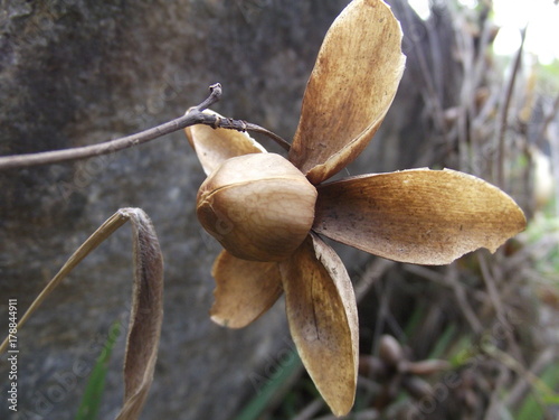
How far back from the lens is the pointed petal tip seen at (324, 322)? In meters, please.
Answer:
0.190 m or so.
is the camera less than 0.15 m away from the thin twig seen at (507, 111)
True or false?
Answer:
false
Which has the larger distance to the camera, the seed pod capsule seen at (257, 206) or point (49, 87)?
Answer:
Point (49, 87) lies farther out.
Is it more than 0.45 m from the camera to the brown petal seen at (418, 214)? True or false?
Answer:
false
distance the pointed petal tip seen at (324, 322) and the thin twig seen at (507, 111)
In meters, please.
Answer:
Around 0.157 m, point to point.
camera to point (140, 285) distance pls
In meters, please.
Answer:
About 0.185 m.
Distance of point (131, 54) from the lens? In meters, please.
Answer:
I'd say 0.239 m.
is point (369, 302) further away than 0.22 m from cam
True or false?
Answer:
true
